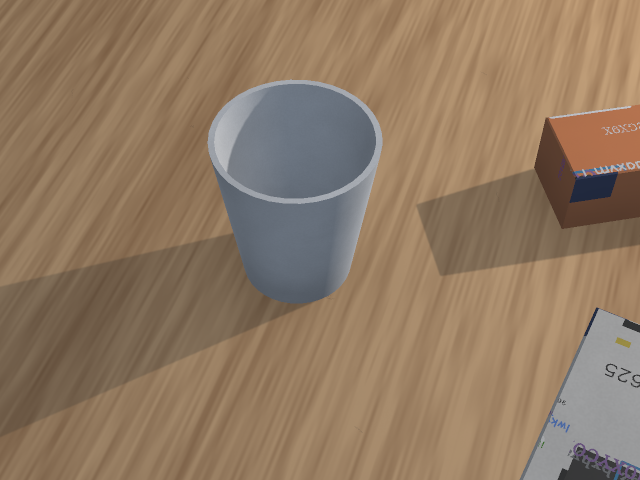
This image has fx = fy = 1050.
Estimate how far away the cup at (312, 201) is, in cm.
54.0
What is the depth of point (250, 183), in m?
0.535
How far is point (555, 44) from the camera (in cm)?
66.6
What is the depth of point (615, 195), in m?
0.554
